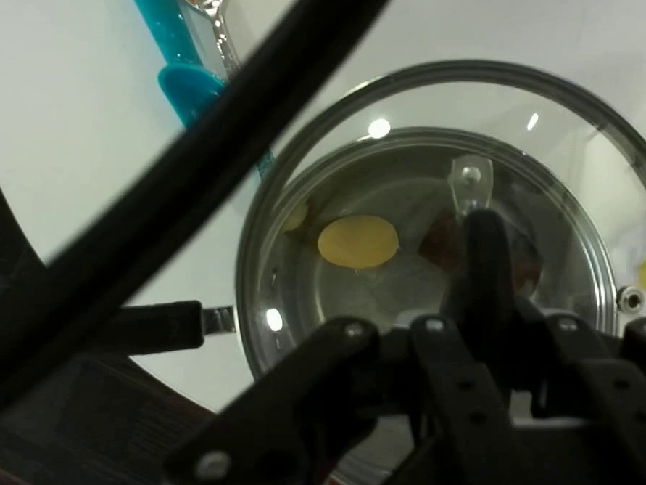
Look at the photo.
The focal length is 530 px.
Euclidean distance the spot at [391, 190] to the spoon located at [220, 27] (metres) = 0.21
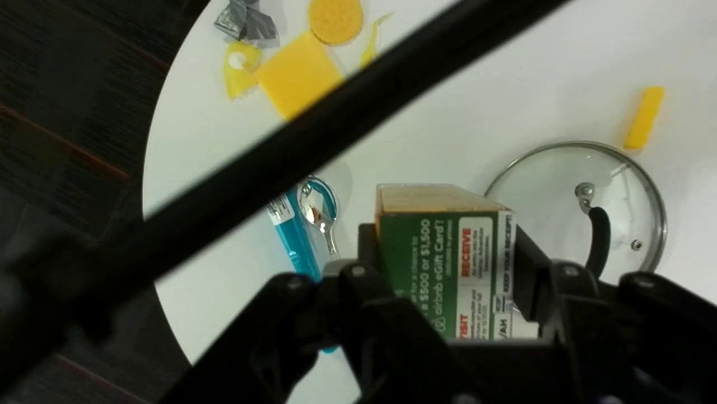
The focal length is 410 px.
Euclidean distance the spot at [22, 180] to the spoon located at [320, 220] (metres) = 1.22
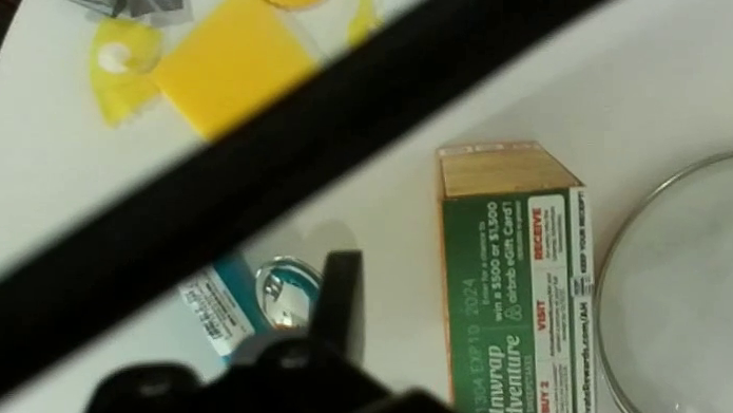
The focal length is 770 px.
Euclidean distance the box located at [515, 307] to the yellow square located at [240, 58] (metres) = 0.19
